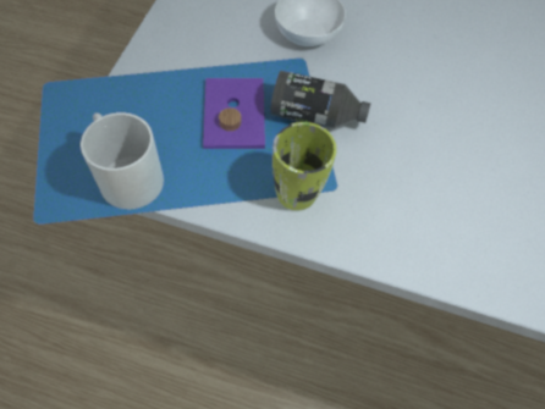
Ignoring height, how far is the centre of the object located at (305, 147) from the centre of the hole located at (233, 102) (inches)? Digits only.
7.3
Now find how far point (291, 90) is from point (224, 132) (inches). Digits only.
4.6
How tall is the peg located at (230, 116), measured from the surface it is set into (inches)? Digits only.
0.6
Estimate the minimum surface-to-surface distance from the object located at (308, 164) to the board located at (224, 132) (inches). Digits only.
2.3
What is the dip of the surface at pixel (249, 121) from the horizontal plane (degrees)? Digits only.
0
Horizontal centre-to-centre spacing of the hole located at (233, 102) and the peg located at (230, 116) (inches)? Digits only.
1.6
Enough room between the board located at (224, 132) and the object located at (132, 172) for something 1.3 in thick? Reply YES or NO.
YES
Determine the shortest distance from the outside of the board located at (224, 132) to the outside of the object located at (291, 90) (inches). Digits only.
0.4
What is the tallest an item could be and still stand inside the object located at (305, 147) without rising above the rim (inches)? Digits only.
4.2
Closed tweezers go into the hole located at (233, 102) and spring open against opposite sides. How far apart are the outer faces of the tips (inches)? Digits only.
0.8
